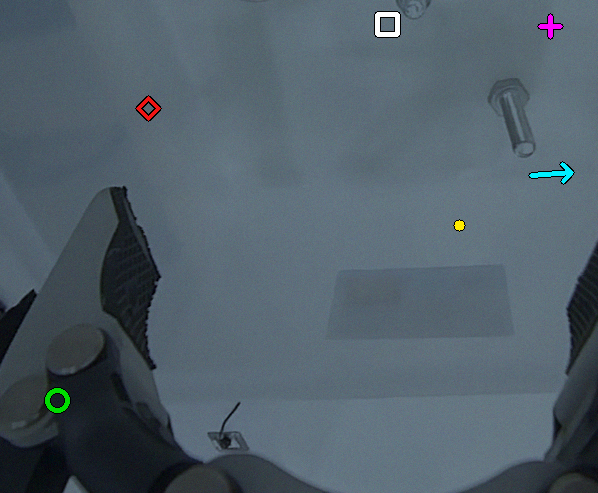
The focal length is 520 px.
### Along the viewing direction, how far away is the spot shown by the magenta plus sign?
16.3 cm

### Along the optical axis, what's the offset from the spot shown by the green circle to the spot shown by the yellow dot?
14.8 cm

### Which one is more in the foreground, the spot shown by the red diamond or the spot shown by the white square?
the spot shown by the white square

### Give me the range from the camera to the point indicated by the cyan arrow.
20.2 cm

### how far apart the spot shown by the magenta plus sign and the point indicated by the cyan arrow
6.8 cm

